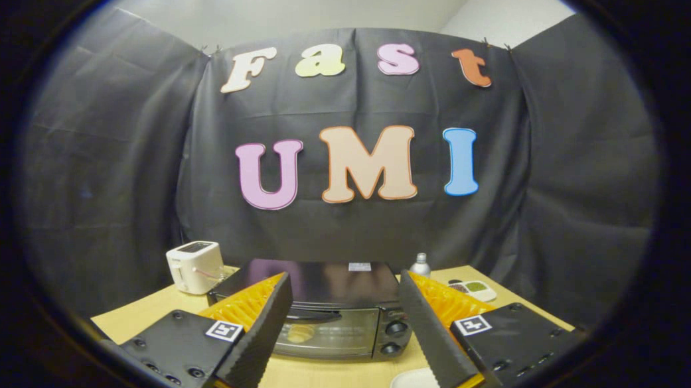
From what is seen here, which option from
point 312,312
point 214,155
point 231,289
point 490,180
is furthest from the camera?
point 214,155

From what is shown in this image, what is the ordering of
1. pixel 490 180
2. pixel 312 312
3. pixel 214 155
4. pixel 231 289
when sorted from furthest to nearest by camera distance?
pixel 214 155
pixel 490 180
pixel 231 289
pixel 312 312

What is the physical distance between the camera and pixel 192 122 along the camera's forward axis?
0.854m

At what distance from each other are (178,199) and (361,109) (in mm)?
965

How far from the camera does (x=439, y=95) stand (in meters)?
0.755

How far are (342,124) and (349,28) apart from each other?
0.656m

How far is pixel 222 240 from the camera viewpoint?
853 mm

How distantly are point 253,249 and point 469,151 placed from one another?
1.013 metres

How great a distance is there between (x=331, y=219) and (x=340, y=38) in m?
0.968

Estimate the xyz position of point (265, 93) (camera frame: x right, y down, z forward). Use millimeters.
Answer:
(-358, -507, 820)

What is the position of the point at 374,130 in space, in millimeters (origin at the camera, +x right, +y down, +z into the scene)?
(107, -273, 776)

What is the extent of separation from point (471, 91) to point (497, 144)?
0.955 feet

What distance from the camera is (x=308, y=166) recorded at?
799 millimetres

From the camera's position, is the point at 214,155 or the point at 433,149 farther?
the point at 214,155

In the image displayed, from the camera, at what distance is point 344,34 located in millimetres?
787

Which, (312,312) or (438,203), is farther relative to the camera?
(438,203)

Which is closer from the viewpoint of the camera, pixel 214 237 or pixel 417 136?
pixel 417 136

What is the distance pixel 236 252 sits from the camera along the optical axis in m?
0.851

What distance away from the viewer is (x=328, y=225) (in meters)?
0.805

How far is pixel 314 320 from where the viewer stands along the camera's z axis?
269 millimetres

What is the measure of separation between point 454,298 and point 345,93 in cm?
87.1

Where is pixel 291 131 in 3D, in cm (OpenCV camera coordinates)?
(-21.2, -28.0, 80.4)

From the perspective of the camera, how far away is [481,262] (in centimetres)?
78.5
